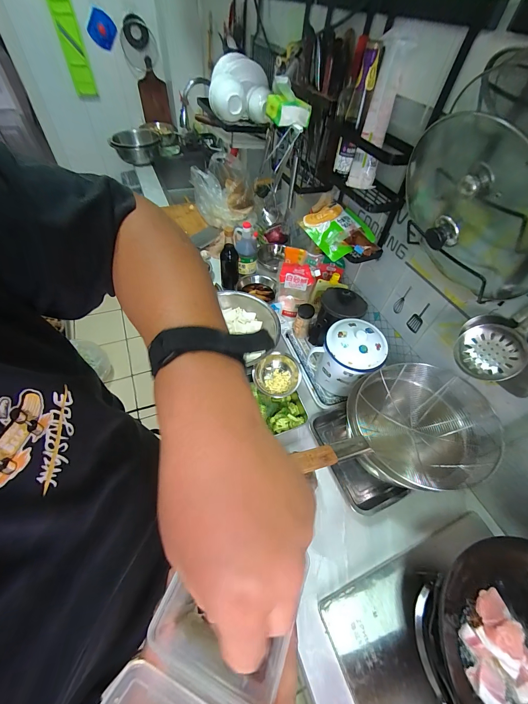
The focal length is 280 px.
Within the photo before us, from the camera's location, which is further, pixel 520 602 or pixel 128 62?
pixel 128 62

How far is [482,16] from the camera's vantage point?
0.46 metres

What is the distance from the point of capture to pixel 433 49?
1.816ft

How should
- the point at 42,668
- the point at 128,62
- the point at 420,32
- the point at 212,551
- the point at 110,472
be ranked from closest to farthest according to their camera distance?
the point at 212,551 → the point at 42,668 → the point at 110,472 → the point at 420,32 → the point at 128,62

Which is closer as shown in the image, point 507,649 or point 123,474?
point 123,474

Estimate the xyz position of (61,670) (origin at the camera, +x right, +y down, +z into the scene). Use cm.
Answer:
(-14.4, 22.5, 19.8)

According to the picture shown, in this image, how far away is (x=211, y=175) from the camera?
4.128ft

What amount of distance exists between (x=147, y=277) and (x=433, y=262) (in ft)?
2.09

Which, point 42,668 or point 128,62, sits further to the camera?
point 128,62

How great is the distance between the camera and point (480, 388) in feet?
2.07

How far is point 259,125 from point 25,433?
47.56 inches

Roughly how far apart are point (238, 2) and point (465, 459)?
1.70m

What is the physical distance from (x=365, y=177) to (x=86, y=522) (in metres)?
0.88

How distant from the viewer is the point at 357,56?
626 millimetres

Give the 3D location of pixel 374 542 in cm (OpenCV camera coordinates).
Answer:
(24.3, 42.0, 61.5)

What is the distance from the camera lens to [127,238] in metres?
0.24

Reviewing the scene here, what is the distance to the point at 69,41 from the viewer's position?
1602 millimetres

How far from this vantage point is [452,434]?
64.0cm

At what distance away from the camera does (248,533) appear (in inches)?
5.57

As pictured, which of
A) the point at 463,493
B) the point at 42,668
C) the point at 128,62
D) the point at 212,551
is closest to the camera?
the point at 212,551

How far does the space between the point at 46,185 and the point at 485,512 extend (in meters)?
0.95

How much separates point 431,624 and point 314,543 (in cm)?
22.4

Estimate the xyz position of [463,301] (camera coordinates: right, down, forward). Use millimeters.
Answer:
(439, -112, 615)
